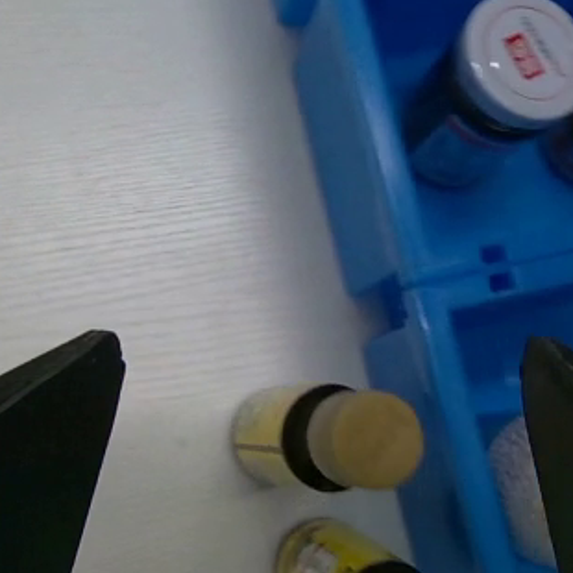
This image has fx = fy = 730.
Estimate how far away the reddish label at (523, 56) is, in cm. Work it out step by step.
Physical size ≈ 2.0 cm
Endpoints: (512, 36), (535, 76)
Size in pixels = √((535 - 512)² + (76 - 36)²) = 46 px
Depth = focal length · physical size / size in pixels = 730 · 2.0 / 46 = 31.7 cm
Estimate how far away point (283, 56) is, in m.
0.390
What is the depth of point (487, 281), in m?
0.271
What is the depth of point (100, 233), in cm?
34.6
